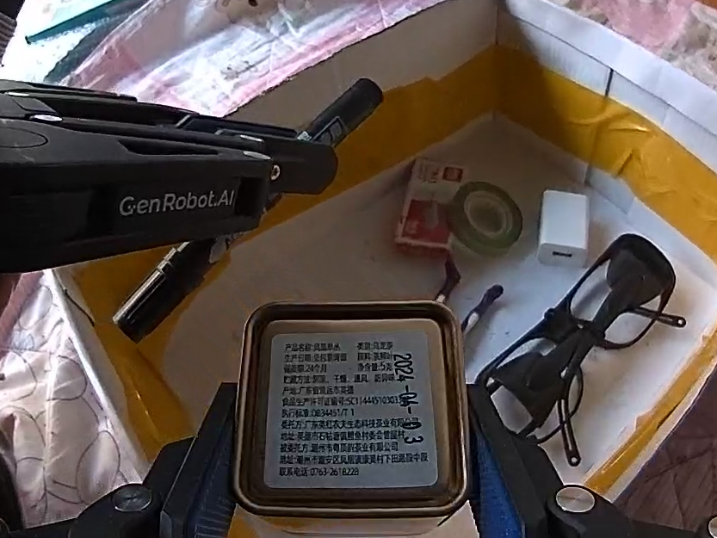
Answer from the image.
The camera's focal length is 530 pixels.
(1) Confirm or deny: the small rectangular tin is wider than 0.03 m.
1) Yes
2) No
Solution: 1)
(2) What is the distance between the camera and the small rectangular tin?
1) 0.302 m
2) 0.149 m
3) 0.212 m
4) 0.104 m
Solution: 4)
